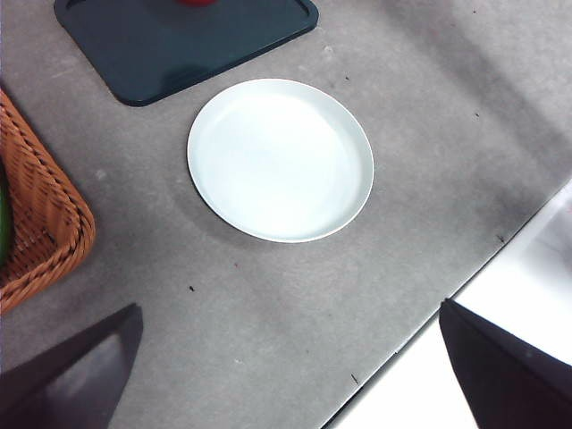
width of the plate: 7.4 inches
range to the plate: 16.6 inches
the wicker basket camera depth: 12.7 inches
